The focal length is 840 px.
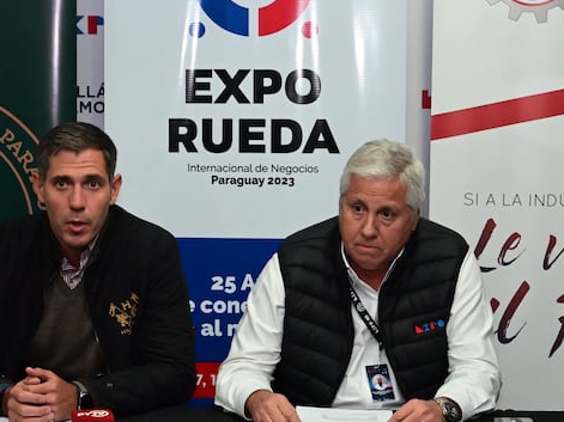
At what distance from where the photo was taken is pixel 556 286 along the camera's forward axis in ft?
10.7

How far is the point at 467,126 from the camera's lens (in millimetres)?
3242

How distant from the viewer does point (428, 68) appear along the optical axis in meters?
3.55

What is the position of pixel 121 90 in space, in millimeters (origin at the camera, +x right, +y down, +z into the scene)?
(-623, -469, 3263)

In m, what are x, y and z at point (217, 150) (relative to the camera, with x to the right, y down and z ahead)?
(-0.25, -0.24, 3.29)

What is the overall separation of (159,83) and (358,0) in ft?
2.73

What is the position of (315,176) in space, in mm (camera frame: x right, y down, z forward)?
(131, -135, 3294)

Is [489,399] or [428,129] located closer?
[489,399]

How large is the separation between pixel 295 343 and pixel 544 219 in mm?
1428

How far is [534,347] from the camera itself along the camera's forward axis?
3287 mm

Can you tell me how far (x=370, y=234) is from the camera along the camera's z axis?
7.26ft

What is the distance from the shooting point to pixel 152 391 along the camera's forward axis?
6.67ft

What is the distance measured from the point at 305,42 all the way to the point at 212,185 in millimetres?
665

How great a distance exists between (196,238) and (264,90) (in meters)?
0.64

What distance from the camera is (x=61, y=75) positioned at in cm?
341

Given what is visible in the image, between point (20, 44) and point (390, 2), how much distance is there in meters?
1.48

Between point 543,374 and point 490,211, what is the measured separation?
0.67 metres

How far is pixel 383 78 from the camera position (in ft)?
10.7

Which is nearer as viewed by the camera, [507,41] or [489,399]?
[489,399]

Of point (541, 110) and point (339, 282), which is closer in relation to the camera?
point (339, 282)

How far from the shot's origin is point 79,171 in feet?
7.40
